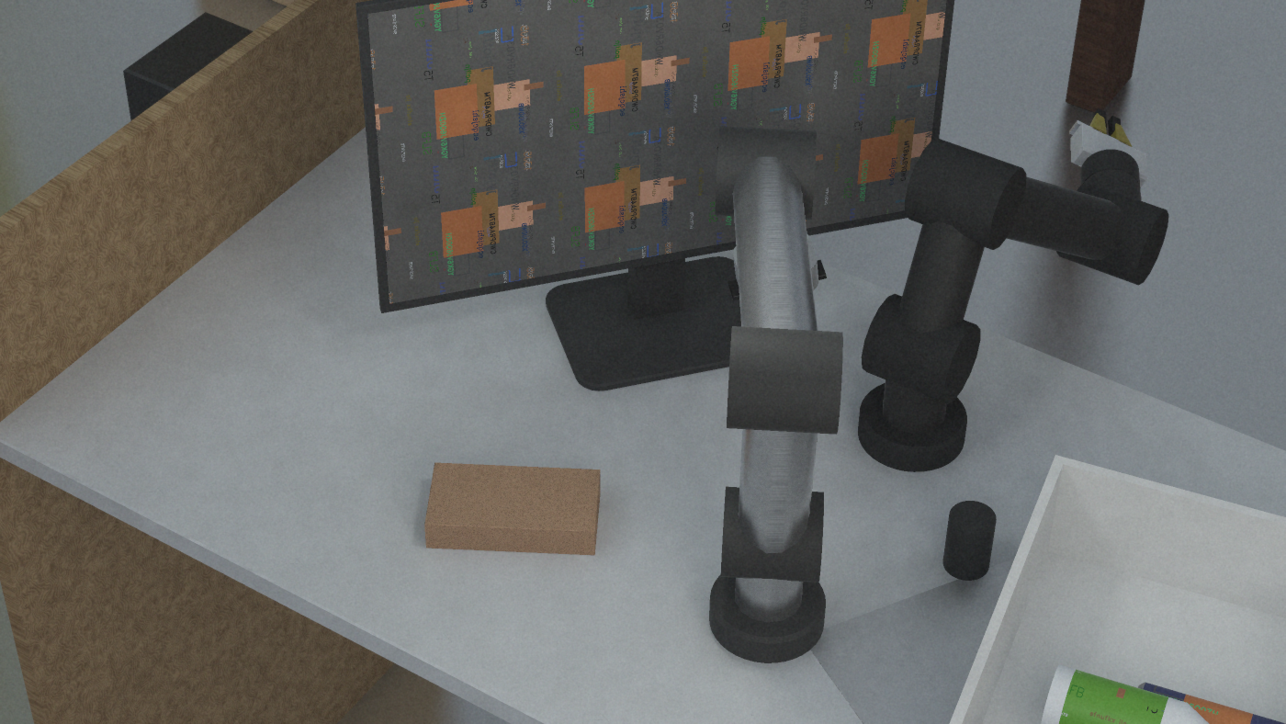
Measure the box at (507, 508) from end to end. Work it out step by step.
Physical size ≈ 16.4 cm
Edge pixels: (428, 505), (598, 512)
Size in pixels = √((598 - 428)² + (512 - 505)²) = 170 px
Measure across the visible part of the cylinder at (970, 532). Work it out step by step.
Physical size ≈ 7.6 cm
Edge pixels: (963, 579), (975, 501)
Size in pixels = √((975 - 963)² + (579 - 501)²) = 79 px
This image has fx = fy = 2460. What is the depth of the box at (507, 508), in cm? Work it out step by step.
Depth = focal length × physical size / size in pixels = 2460 × 16.4 / 170 = 237.3 cm
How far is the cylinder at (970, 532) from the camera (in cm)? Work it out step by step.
Depth = focal length × physical size / size in pixels = 2460 × 7.6 / 79 = 236.7 cm
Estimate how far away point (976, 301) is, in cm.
407.5
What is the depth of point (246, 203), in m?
2.727
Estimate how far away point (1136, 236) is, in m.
2.508
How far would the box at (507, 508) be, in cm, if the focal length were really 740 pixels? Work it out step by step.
Depth = focal length × physical size / size in pixels = 740 × 16.4 / 170 = 71.4 cm
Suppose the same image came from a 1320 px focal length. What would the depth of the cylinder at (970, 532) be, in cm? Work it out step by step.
Depth = focal length × physical size / size in pixels = 1320 × 7.6 / 79 = 127.0 cm
